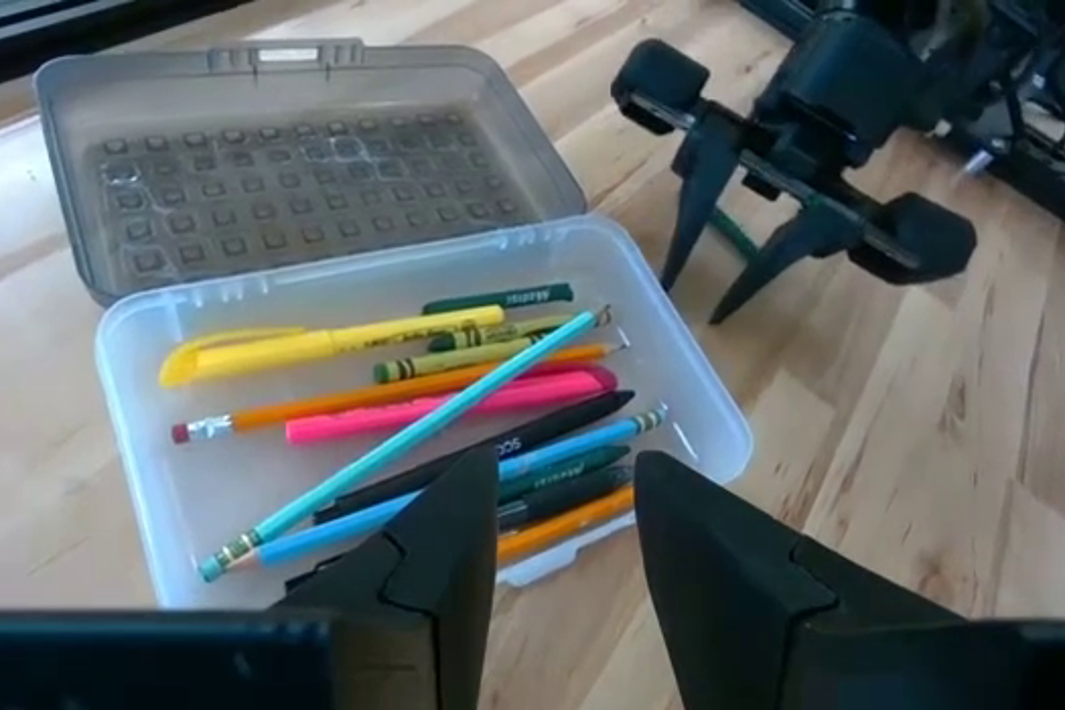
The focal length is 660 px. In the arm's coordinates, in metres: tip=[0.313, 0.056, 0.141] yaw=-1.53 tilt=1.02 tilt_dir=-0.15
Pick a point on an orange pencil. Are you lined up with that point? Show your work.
Orange pencil: pixel (528, 540)
Where the gripper would land, going straight down: (419, 675)
Offset right in the image ≈ 0.036 m
Offset up in the image ≈ 0.050 m
Image right, in the arm's axes = (cos(yaw), sin(yaw)) = (cos(-1.53), sin(-1.53)) = (0.041, -0.999)
Image up, in the arm's axes = (-sin(yaw), cos(yaw)) = (0.999, 0.041)
Move = offset right × image right + offset up × image up = 0.036 × (0.041, -0.999) + 0.050 × (0.999, 0.041) = (0.051, -0.034) m
Goal = tip + move = (0.313, 0.056) + (0.051, -0.034) = (0.364, 0.022) m
Length of the move = √(0.051² + (-0.034)²) = 0.061 m
Lined up (within 0.02 m)? 0.061 ≥ 0.02, so no
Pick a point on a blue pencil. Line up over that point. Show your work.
Blue pencil: pixel (429, 424)
Where the gripper would land, going straight down: (419, 675)
Offset right in the image ≈ -0.008 m
Offset up in the image ≈ 0.086 m
Image right, in the arm's axes = (cos(yaw), sin(yaw)) = (cos(-1.53), sin(-1.53)) = (0.041, -0.999)
Image up, in the arm's axes = (-sin(yaw), cos(yaw)) = (0.999, 0.041)
Move = offset right × image right + offset up × image up = -0.008 × (0.041, -0.999) + 0.086 × (0.999, 0.041) = (0.086, 0.012) m
Goal = tip + move = (0.313, 0.056) + (0.086, 0.012) = (0.399, 0.068) m
Length of the move = √(0.086² + 0.012²) = 0.087 m
Lined up already (within 0.02 m)? 0.087 ≥ 0.02, so no
